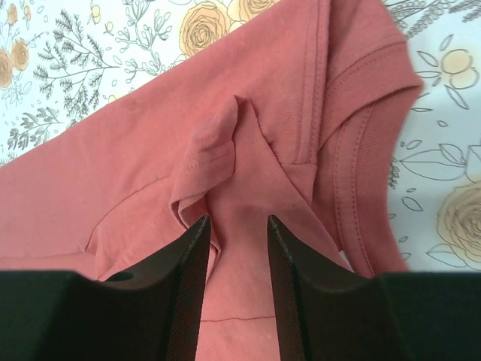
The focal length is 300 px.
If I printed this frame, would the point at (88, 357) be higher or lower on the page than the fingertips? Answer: Lower.
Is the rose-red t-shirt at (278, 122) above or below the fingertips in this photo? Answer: Above.
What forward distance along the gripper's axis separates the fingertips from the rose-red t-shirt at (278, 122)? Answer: About 0.04 m.
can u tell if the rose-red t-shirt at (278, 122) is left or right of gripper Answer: Right.
